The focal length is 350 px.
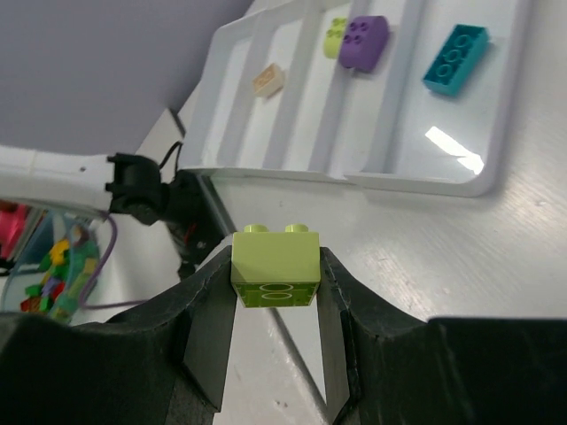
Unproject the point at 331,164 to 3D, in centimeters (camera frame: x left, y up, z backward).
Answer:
(-5.1, 5.7, -43.0)

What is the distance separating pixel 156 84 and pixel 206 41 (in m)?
0.139

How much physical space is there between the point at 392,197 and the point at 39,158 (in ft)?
1.410

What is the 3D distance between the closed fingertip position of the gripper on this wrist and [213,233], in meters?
0.400

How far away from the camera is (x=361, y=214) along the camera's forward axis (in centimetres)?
39.0

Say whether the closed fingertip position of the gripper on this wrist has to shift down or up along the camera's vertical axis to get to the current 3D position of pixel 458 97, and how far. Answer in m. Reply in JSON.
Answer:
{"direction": "up", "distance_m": 0.132}

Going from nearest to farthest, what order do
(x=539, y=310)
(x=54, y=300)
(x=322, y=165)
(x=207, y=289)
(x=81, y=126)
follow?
(x=207, y=289) < (x=539, y=310) < (x=322, y=165) < (x=81, y=126) < (x=54, y=300)

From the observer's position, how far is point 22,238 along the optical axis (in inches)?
48.21

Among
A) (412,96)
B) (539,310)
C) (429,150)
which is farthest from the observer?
(412,96)

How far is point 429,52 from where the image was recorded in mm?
381

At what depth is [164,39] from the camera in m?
0.674

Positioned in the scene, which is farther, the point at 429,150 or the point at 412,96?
the point at 412,96

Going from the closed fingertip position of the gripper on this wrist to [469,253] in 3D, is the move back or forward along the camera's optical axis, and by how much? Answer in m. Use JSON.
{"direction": "forward", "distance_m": 0.158}

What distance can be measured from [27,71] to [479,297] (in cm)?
76.9

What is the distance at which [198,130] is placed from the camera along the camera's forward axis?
62.1 centimetres

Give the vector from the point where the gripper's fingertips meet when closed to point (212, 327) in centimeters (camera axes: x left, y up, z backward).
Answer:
(1.6, -1.4, 5.2)

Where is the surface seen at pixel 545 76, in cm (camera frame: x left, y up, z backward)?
(-22.5, 11.8, -30.3)

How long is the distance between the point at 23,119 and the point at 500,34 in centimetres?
77.8

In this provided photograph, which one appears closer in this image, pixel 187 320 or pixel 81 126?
pixel 187 320

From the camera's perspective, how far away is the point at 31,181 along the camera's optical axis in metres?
0.422

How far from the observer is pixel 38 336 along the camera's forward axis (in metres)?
0.036

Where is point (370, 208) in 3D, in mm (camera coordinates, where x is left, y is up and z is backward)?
(-89, 3, -384)

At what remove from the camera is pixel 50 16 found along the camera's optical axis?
0.573m

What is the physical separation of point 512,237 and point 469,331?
0.308 m

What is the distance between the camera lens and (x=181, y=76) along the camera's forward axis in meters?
0.738

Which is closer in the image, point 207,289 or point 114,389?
point 114,389

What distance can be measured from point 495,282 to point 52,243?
3.551 ft
